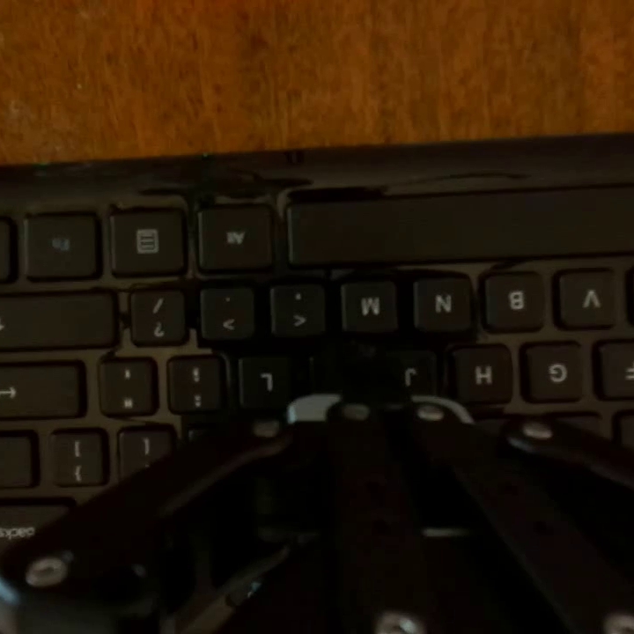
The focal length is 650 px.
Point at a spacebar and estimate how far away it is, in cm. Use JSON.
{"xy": [603, 221], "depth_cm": 16.8}
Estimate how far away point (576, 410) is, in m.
0.170
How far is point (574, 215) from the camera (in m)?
0.168
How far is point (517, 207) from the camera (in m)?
0.169
